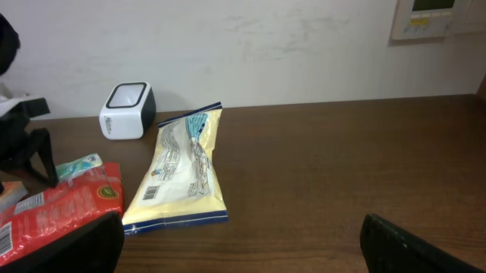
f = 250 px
- Is the bag at <178, 199> beyond where the jaws end up after a 10 cm advance along their pointing direction? (Y/N)
- Y
- Is the bag at <178, 199> on the gripper's right or left side?
- Left.
